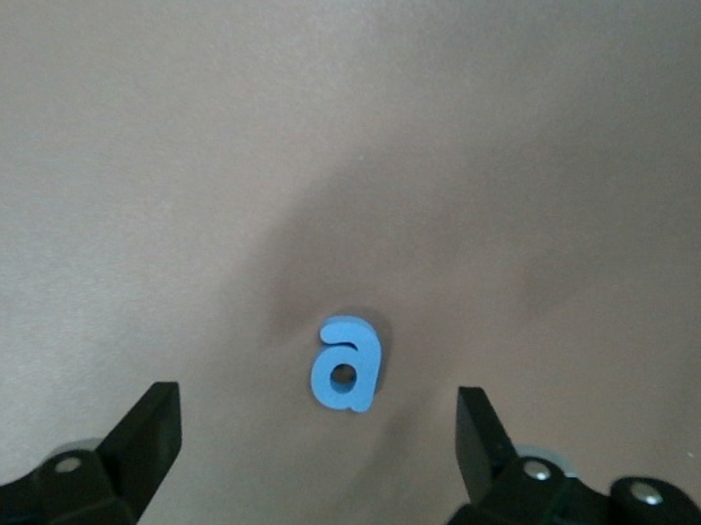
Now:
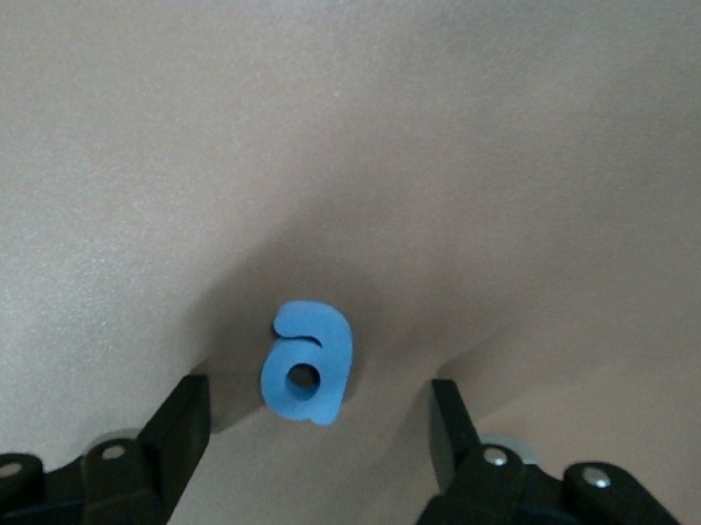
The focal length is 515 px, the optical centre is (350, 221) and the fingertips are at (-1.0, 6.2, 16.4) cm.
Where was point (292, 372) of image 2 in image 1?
[335, 371]
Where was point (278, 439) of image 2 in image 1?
[324, 425]
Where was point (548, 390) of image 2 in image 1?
[541, 382]
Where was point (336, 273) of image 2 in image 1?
[365, 288]
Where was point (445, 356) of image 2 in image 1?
[457, 353]
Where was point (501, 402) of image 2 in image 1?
[505, 390]
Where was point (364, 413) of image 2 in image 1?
[392, 401]
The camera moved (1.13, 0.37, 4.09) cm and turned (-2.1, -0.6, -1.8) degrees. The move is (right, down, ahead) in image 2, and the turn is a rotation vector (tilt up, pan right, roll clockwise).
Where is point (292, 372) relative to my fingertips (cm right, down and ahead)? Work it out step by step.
In image 1: (335, 371)
Lens distortion: small
Without the rotation = (335, 371) rotated by (2.1, 0.6, 1.8) degrees = (336, 350)
Parallax in x = 336 − 292 = 44 px
Pixels from centre = 336 − 350 = -14 px
Depth = (focal length × move right − pixels from centre × move ahead) / parallax = (515 × 1.13 − (-14) × 4.09) / 44 = (581.95 − (-57.26)) / 44 = 639.21 / 44 = 14.5 cm
Right of the camera = (x − centre x) × depth / focal length = (292 − 350) × 14.5 / 515 = -1.6 cm
Down from the camera = (y − centre y) × depth / focal length = (372 − 221) × 14.5 / 515 = 4.3 cm
From the fingertips = (right, down, depth) − fingertips = (-1.6, 4.3, 14.5) − (-1.0, 6.2, 16.4) = (-0.6, -1.9, -1.9) cm
Is that point where the fingertips would close? no
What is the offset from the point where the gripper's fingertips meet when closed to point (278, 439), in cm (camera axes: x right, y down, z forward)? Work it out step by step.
In image 1: (324, 425)
Lens distortion: small
Without the rotation = (324, 425) rotated by (2.1, 0.6, 1.8) degrees = (324, 403)
Parallax in x = 324 − 278 = 46 px
Pixels from centre = 324 − 350 = -26 px
Depth = (focal length × move right − pixels from centre × move ahead) / parallax = (515 × 1.13 − (-26) × 4.09) / 46 = (581.95 − (-106.34)) / 46 = 688.29 / 46 = 15.0 cm
Right of the camera = (x − centre x) × depth / focal length = (278 − 350) × 15.0 / 515 = -2.1 cm
Down from the camera = (y − centre y) × depth / focal length = (439 − 221) × 15.0 / 515 = 6.3 cm
From the fingertips = (right, down, depth) − fingertips = (-2.1, 6.3, 15.0) − (-1.0, 6.2, 16.4) = (-1.1, 0.1, -1.4) cm
Is that point where the fingertips would close? yes
